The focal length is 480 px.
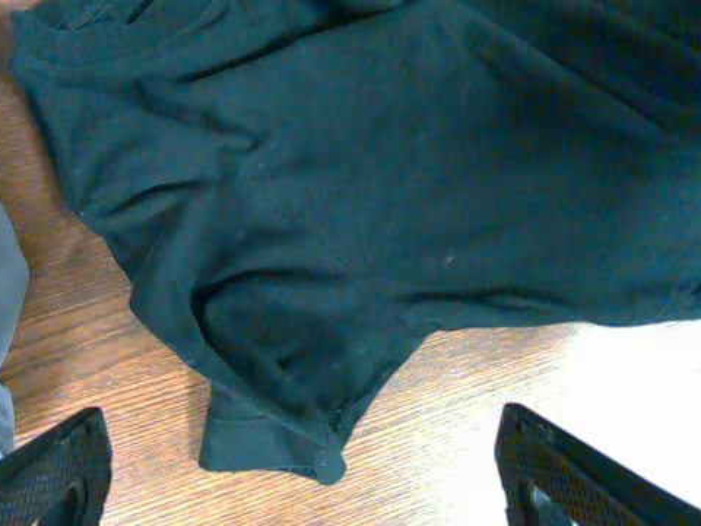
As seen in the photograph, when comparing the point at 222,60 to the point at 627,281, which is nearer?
the point at 222,60

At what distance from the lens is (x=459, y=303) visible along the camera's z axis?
0.763 ft

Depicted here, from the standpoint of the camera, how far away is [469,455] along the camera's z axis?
23.0 cm

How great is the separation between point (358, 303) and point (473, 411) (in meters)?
0.08

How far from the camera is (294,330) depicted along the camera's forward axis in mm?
211

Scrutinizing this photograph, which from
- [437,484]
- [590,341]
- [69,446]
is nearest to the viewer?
[69,446]

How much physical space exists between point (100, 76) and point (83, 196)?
0.06 metres

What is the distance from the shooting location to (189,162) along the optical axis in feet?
0.68

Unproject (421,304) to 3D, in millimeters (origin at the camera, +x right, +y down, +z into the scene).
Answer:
(33, 20, 228)

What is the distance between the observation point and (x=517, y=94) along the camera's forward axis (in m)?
0.25

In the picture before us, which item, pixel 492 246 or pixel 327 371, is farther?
pixel 492 246

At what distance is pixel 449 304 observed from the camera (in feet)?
0.76

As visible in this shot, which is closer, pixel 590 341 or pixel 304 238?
pixel 304 238

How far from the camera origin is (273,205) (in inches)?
8.49

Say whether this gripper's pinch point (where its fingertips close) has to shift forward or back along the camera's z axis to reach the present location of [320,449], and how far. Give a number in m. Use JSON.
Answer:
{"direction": "forward", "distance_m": 0.111}

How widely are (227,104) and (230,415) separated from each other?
5.46 inches

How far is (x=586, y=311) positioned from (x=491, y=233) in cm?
6.4

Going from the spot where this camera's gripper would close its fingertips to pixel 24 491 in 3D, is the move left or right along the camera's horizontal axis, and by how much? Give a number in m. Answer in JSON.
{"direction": "left", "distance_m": 0.037}

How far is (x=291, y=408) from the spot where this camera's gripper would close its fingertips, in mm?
108

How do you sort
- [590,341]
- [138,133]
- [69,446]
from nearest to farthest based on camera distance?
[69,446], [138,133], [590,341]

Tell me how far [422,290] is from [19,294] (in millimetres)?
174

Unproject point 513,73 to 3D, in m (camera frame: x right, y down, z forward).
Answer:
(0.082, -0.096, 0.249)

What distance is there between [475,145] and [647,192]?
99 mm

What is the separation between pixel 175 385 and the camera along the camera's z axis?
20.0 centimetres

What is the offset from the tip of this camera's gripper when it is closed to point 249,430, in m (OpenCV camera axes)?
(-0.034, 0.038, 0.105)

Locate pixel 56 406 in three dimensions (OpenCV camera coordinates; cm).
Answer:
(-12.4, 6.1, 18.7)

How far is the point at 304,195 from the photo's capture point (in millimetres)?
220
